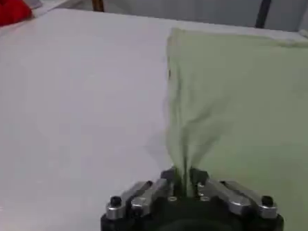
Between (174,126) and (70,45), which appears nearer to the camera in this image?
(174,126)

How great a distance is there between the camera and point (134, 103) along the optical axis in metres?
0.321

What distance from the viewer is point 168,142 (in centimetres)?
25.8

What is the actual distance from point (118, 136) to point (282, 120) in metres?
0.205

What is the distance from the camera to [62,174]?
0.764 feet

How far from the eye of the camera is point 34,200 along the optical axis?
21.1cm

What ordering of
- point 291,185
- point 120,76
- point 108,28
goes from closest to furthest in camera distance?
1. point 291,185
2. point 120,76
3. point 108,28

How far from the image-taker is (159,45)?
1.516 feet

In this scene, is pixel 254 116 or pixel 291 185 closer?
pixel 291 185

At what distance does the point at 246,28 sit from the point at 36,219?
563 mm

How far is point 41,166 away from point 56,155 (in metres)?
0.018

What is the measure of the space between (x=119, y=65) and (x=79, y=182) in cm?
23.3

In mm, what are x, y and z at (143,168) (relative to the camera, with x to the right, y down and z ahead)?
(-11, 55, 236)

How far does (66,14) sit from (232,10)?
57.62 inches

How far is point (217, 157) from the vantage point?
0.235 m

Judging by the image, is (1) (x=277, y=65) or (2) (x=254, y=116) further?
(1) (x=277, y=65)

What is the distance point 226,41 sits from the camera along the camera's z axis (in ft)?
1.561

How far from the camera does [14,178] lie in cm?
23.1

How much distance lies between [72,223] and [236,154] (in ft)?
0.555

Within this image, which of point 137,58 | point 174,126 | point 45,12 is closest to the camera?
point 174,126

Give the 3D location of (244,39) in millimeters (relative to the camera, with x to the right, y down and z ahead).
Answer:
(196, -163, 484)

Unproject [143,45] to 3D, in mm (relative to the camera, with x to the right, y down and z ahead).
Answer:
(-19, -140, 465)

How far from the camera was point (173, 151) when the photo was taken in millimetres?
238
